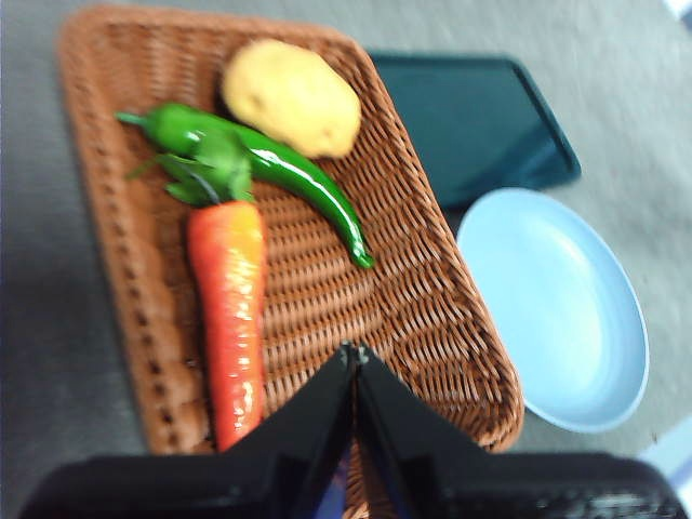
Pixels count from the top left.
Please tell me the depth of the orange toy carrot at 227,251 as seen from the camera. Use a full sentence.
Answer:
From the lens, the orange toy carrot at 227,251 is about 25.4 cm away.
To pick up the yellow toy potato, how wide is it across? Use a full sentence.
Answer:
The true width of the yellow toy potato is 6.0 cm.
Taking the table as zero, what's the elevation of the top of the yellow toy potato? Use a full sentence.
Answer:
Measured up from the table, the highest point of the yellow toy potato is at 7.4 cm.
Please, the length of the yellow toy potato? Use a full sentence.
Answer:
Measured end to end, the yellow toy potato is approximately 8.9 cm.
